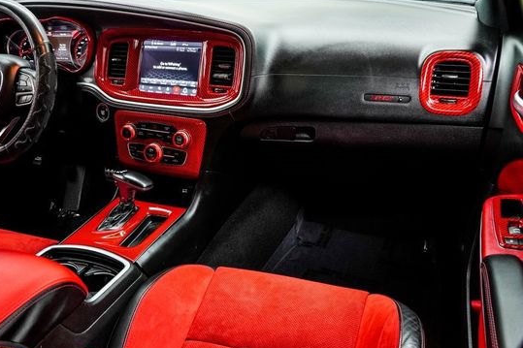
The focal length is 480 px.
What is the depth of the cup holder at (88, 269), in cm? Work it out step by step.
Opposite edges: (44, 248), (99, 296)
Actual size ≈ 14.6 cm
Apparent size = √((99 − 44)² + (296 − 248)²) = 73 px
Depth = focal length × actual size ÷ apparent size = 480 × 14.6 ÷ 73 = 96.0 cm
